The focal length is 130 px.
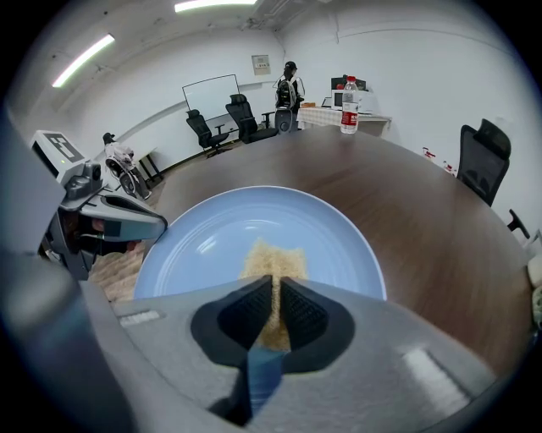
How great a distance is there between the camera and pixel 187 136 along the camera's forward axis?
2751mm

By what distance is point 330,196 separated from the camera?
198mm

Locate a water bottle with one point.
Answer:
(347, 94)

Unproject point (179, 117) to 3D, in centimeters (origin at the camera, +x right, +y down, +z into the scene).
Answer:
(-240.1, -242.4, 237.4)

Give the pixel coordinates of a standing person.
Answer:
(288, 85)

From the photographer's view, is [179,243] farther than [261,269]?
Yes

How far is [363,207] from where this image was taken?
0.171 meters

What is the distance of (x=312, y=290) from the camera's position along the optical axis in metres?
0.079

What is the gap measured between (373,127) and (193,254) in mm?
2229

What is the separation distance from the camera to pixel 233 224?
0.176 meters

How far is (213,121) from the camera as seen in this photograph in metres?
2.803

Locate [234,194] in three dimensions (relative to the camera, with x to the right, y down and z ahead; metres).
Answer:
(-0.057, -0.026, 0.181)

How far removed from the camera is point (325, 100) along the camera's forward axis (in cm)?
175.3

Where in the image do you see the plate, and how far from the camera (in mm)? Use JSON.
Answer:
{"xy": [339, 246], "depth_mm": 121}

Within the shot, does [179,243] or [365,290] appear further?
[179,243]

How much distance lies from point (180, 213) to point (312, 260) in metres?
0.252

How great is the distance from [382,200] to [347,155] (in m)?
0.184

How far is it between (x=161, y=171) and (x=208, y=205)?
4.274 metres

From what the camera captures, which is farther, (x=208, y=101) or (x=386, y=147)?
(x=208, y=101)

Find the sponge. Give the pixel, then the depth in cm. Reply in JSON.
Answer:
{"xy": [273, 258], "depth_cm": 12.5}

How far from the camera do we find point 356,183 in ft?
0.695
